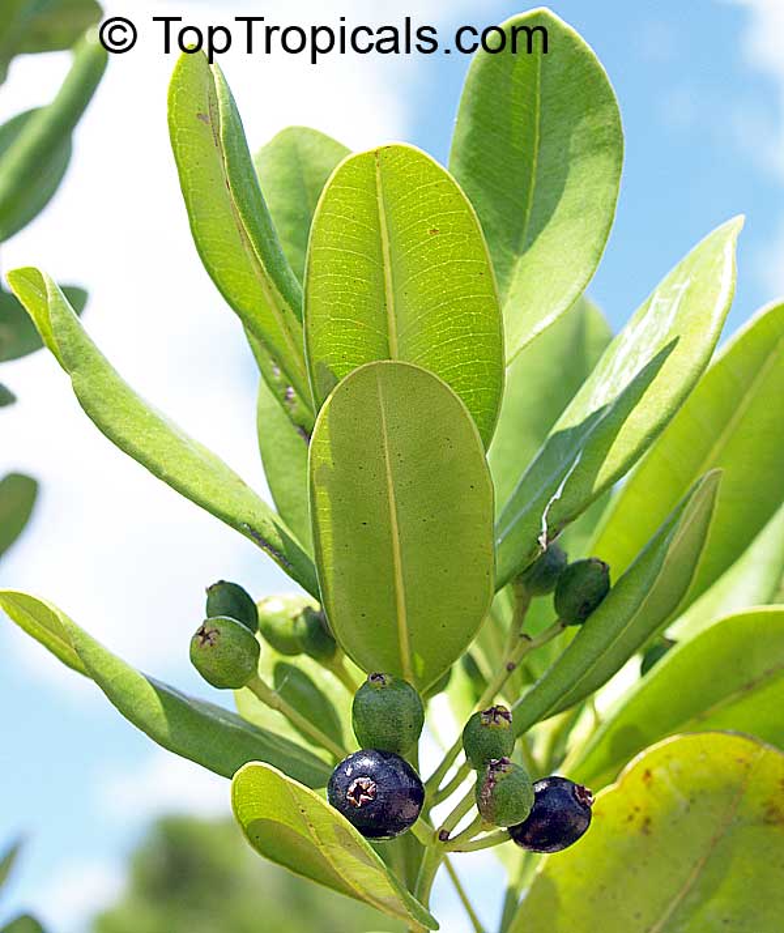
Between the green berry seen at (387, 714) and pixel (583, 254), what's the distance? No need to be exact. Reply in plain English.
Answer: Straight-line distance, the green berry seen at (387, 714) to pixel (583, 254): 7 centimetres.
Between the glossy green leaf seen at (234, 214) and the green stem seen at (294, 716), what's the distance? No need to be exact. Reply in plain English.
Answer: Straight-line distance, the glossy green leaf seen at (234, 214) to the green stem seen at (294, 716): 6 centimetres.
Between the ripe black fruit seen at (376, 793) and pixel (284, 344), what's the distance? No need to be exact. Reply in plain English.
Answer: Straight-line distance, the ripe black fruit seen at (376, 793) to pixel (284, 344): 6 centimetres.
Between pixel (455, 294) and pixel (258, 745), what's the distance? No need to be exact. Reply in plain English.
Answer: Straight-line distance, pixel (455, 294) to pixel (258, 745): 6 centimetres.
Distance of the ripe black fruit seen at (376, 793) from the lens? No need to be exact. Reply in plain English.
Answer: The ripe black fruit seen at (376, 793) sits 20 centimetres from the camera.
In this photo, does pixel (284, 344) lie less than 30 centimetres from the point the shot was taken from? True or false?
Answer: true
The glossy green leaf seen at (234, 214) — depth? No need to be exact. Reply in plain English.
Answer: Relative to the camera, the glossy green leaf seen at (234, 214) sits at a depth of 23 centimetres.
